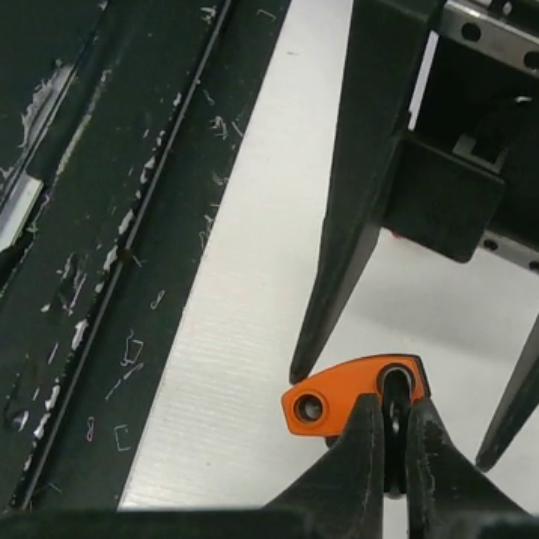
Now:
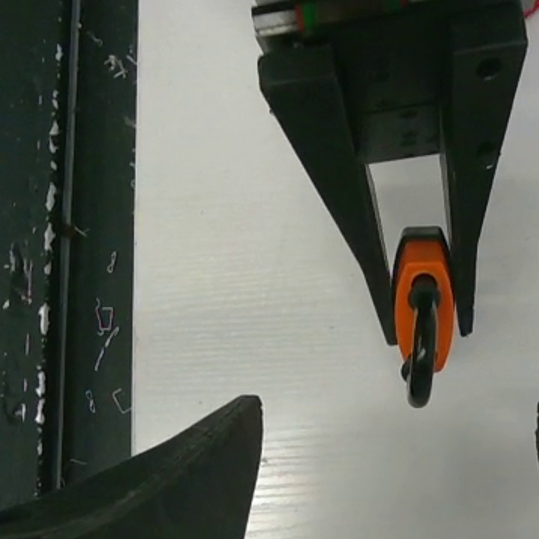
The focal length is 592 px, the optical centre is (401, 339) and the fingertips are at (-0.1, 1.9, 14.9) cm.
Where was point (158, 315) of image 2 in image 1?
[192, 366]
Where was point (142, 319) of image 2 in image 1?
[174, 365]
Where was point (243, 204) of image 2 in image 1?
[303, 288]
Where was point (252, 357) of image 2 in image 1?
[272, 435]
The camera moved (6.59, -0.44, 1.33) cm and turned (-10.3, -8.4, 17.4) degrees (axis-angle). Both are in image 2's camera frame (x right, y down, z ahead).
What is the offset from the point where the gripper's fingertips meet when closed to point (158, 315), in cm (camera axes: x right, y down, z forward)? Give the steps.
Match in image 1: (192, 366)
Lens distortion: small
Without the rotation = (192, 366) rotated by (10.3, 8.4, -17.4) degrees = (285, 308)
Parallax in x = 285 - 158 = 127 px
Pixels from centre = 285 - 401 = -116 px
Depth = (focal length × move right - pixels from centre × move ahead) / parallax = (592 × 6.59 - (-116) × 1.33) / 127 = (3901.28 - (-154.28)) / 127 = 4055.56 / 127 = 31.9 cm
Right of the camera = (x - centre x) × depth / focal length = (158 - 401) × 31.9 / 592 = -13.1 cm
Down from the camera = (y - centre y) × depth / focal length = (315 - 339) × 31.9 / 592 = -1.3 cm
Offset = (right, down, depth) - fingertips = (-13.1, -1.3, 31.9) - (-0.1, 1.9, 14.9) = (-13.0, -3.2, 17.0) cm
Between the fingers? no
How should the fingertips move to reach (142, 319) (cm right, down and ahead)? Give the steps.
Match in image 1: (174, 365)
Lens distortion: small
Without the rotation = (174, 365) rotated by (10.3, 8.4, -17.4) degrees = (269, 312)
Parallax in x = 269 - 142 = 127 px
Pixels from centre = 269 - 401 = -132 px
Depth = (focal length × move right - pixels from centre × move ahead) / parallax = (592 × 6.59 - (-132) × 1.33) / 127 = (3901.28 - (-175.56)) / 127 = 4076.84 / 127 = 32.1 cm
Right of the camera ≈ -14.2 cm
Down from the camera ≈ -1.1 cm
Offset = (right, down, depth) - fingertips = (-14.2, -1.1, 32.1) - (-0.1, 1.9, 14.9) = (-14.1, -3.0, 17.2) cm
Between the fingers? no
